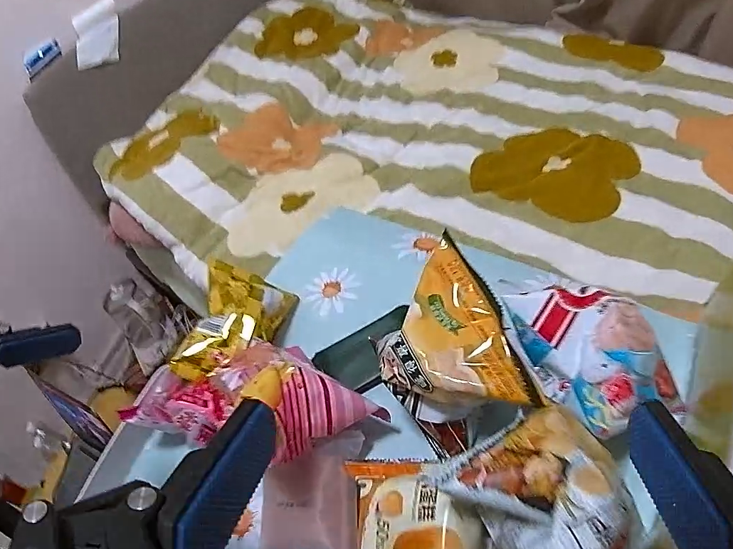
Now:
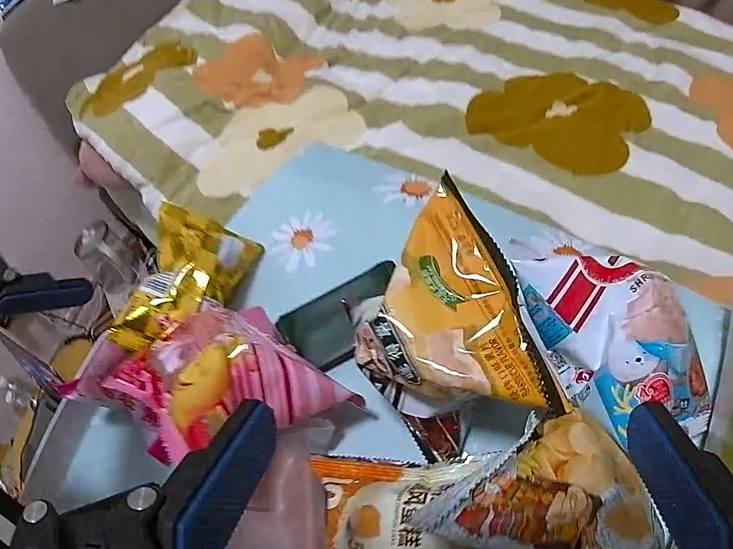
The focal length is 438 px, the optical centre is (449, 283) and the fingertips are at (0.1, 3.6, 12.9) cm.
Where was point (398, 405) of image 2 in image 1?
[416, 413]
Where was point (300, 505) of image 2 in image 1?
[336, 502]
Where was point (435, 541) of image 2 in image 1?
[447, 514]
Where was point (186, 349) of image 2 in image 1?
[245, 372]
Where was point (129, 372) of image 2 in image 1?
[191, 393]
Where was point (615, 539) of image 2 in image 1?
[584, 495]
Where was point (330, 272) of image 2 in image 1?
[357, 316]
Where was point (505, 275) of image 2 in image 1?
[493, 305]
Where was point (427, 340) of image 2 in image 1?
[436, 357]
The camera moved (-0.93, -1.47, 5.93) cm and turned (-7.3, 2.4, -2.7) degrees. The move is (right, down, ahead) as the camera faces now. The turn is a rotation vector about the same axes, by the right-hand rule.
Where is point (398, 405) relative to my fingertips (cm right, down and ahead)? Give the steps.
In image 1: (416, 413)
Lens distortion: small
With the camera's turn undone = (416, 413) rotated by (7.3, -2.4, 2.7) degrees = (394, 353)
Disparity in y = 353 − 405 = -52 px
Pixels from centre = 353 − 283 = 70 px
Depth = (focal length × move down − pixels from centre × move ahead) ÷ disparity = (438 × (-1.47) − 70 × 5.93) ÷ (-52) = (-643.86 − 415.1) ÷ (-52) = -1058.96 ÷ (-52) = 20.4 cm
Right of the camera ≈ -2.4 cm
Down from the camera ≈ 5.9 cm
From the fingertips = (right, down, depth) − fingertips = (-2.4, 5.9, 20.4) − (0.1, 3.6, 12.9) = (-2.5, 2.3, 7.5) cm
If I closed now, would that point be between the fingertips? no
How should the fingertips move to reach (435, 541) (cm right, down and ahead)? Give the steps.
In image 1: (447, 514)
Lens distortion: large, but it mostly cancels out here
With the camera's turn undone = (447, 514) rotated by (7.3, -2.4, 2.7) degrees = (420, 446)
Disparity in y = 446 − 541 = -95 px
Pixels from centre = 446 − 283 = 163 px
Depth = (focal length × move down − pixels from centre × move ahead) ÷ disparity = (438 × (-1.47) − 163 × 5.93) ÷ (-95) = (-643.86 − 966.59) ÷ (-95) = -1610.45 ÷ (-95) = 17.0 cm
Right of the camera ≈ -0.6 cm
Down from the camera ≈ 11.5 cm
From the fingertips = (right, down, depth) − fingertips = (-0.6, 11.5, 17.0) − (0.1, 3.6, 12.9) = (-0.7, 7.9, 4.1) cm
If I closed now, would that point be between the fingertips? no
